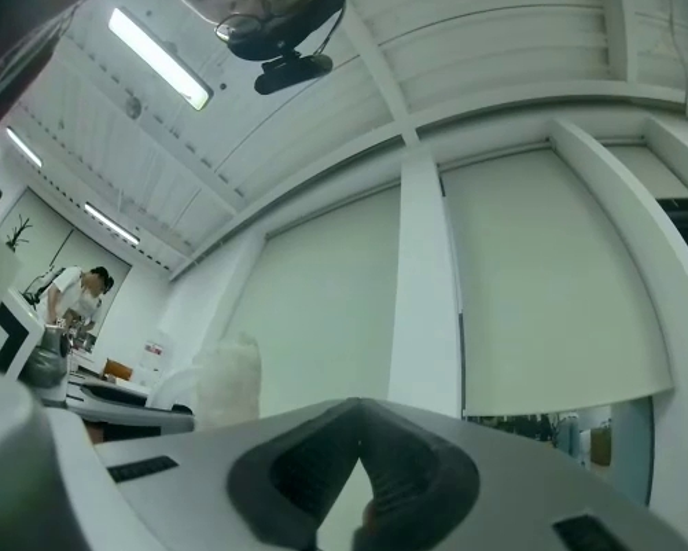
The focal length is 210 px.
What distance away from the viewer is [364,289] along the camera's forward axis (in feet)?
3.405

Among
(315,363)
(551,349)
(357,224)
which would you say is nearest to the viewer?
(551,349)

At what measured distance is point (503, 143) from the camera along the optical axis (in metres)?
0.986

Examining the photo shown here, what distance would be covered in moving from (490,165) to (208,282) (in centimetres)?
274.0

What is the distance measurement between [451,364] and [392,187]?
4.283ft

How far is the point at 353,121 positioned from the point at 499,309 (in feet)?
5.128

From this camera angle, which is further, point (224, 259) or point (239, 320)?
point (224, 259)

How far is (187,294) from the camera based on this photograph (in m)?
2.553

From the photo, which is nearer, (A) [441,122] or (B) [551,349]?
(B) [551,349]

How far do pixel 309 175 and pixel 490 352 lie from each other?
1726mm

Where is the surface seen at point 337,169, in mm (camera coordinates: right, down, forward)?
(-69, -891, 1673)

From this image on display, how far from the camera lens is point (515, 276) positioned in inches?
24.94

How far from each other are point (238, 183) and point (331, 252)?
1459 mm

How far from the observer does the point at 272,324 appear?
4.250 ft

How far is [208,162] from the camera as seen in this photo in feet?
6.010

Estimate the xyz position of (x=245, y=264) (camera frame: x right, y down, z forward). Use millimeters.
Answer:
(-941, -113, 1912)

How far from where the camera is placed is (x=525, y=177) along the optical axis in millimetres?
838

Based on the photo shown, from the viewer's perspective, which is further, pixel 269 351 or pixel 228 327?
pixel 228 327

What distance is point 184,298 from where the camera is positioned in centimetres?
252.9

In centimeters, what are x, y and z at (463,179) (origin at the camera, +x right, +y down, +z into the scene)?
(70.7, -59.8, 108.8)

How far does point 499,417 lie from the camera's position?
432 millimetres

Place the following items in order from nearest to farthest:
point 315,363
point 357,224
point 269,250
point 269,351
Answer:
point 315,363 < point 269,351 < point 357,224 < point 269,250

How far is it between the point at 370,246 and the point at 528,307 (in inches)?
33.65
